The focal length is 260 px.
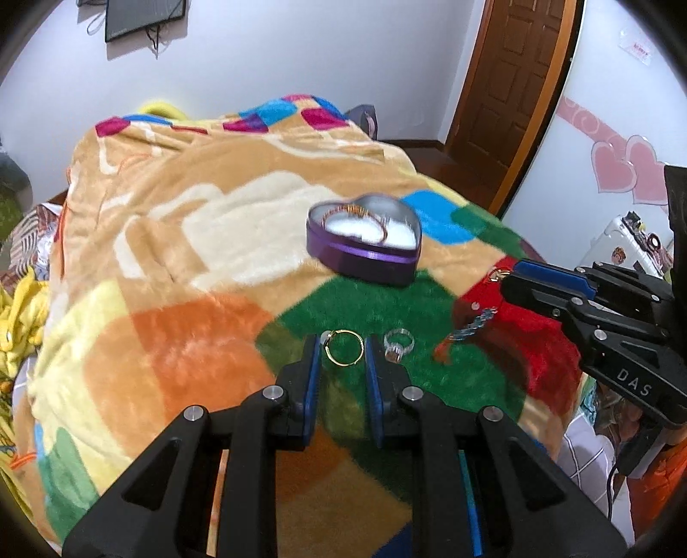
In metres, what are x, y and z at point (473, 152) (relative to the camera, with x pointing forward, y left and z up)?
(1.683, -0.989, 0.950)

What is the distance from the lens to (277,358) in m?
0.15

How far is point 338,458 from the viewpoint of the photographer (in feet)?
0.36

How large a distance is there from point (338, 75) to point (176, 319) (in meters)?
1.58

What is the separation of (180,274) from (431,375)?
0.688 ft

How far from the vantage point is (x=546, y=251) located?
0.94m

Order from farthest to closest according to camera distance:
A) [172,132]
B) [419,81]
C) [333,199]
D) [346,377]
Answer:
[419,81] > [172,132] > [333,199] > [346,377]

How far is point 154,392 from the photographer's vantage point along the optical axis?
0.10 m

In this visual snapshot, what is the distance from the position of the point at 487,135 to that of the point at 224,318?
204.4cm

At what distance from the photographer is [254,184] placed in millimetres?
280

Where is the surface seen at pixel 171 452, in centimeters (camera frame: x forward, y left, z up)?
(4.8, 4.7, -4.8)

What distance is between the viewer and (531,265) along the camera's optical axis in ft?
0.44

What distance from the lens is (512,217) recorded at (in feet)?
3.49

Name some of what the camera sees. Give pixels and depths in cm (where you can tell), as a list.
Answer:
- thin gold ring [342, 347]
- colourful fleece blanket [193, 266]: 20.1 cm
- wooden door [511, 82]: 112.5 cm
- silver stone ring [398, 344]
- red-gold bracelet [357, 219]
- purple heart-shaped tin [364, 249]: 19.3 cm

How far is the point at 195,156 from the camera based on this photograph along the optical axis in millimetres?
280

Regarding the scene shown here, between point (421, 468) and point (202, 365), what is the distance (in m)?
0.12

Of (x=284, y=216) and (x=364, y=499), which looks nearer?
(x=364, y=499)
